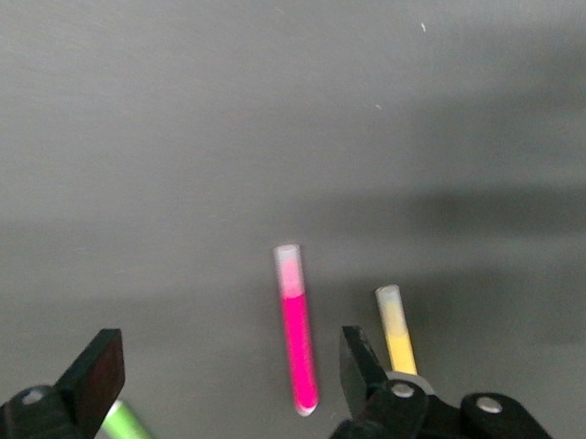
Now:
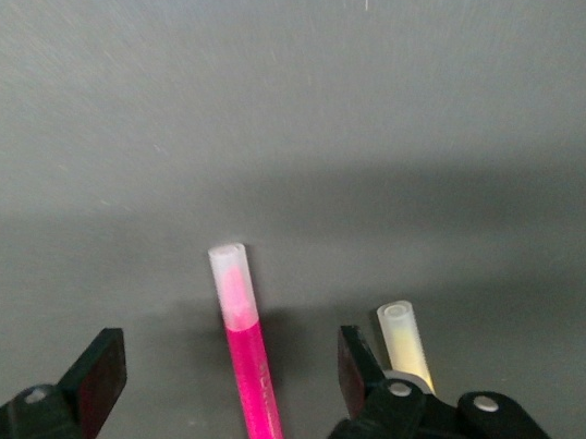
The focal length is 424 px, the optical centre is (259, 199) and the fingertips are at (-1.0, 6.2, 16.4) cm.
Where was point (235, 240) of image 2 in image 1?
[294, 241]
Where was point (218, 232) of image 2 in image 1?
[282, 236]
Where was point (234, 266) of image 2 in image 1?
[291, 258]
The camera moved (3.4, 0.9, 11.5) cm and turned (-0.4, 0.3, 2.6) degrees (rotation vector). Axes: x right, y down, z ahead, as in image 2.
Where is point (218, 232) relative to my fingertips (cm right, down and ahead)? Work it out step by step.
Same point in image 1: (282, 236)
Lens distortion: small
With the camera's turn undone = (282, 236) rotated by (0.4, -0.3, -2.6) degrees = (281, 232)
Shift in x = 281 - 218 = 63 px
Pixels from centre = 281 - 259 = 22 px
Depth = (focal length * move right - pixels from centre * move ahead) / shift = (424 * 3.4 - 22 * 11.5) / 63 = (1441.6 - 253) / 63 = 1188.6 / 63 = 18.9 cm
Right of the camera = (x - centre x) * depth / focal length = (218 - 259) * 18.9 / 424 = -1.8 cm
Down from the camera = (y - centre y) * depth / focal length = (232 - 199) * 18.9 / 424 = 1.5 cm
Offset = (right, down, depth) - fingertips = (-1.8, 1.5, 18.9) - (-1.0, 6.2, 16.4) = (-0.8, -4.7, 2.5) cm
If I closed now, would that point be between the fingertips? no
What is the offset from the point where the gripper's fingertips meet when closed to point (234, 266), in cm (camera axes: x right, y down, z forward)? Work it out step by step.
Same point in image 1: (291, 258)
Lens distortion: small
With the camera's turn undone = (291, 258) rotated by (0.4, -0.3, -2.6) degrees = (291, 254)
Shift in x = 291 - 234 = 57 px
Pixels from centre = 291 - 259 = 32 px
Depth = (focal length * move right - pixels from centre * move ahead) / shift = (424 * 3.4 - 32 * 11.5) / 57 = (1441.6 - 368) / 57 = 1073.6 / 57 = 18.8 cm
Right of the camera = (x - centre x) * depth / focal length = (234 - 259) * 18.8 / 424 = -1.1 cm
Down from the camera = (y - centre y) * depth / focal length = (266 - 199) * 18.8 / 424 = 3.0 cm
Offset = (right, down, depth) - fingertips = (-1.1, 3.0, 18.8) - (-1.0, 6.2, 16.4) = (-0.1, -3.2, 2.4) cm
If I closed now, would that point be between the fingertips? no
